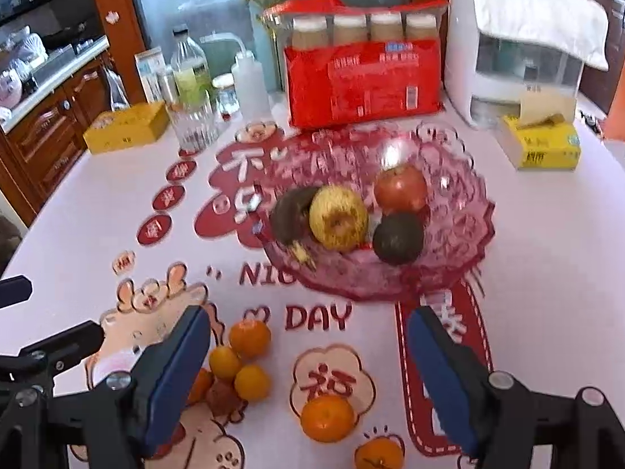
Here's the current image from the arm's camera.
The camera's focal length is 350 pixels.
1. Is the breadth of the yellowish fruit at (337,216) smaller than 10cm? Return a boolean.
True
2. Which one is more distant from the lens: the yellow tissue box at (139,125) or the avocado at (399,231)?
yellow tissue box
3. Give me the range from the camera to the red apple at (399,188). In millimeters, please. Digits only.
396
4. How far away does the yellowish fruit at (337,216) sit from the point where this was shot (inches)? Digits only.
14.4
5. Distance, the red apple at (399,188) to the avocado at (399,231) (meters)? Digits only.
0.066
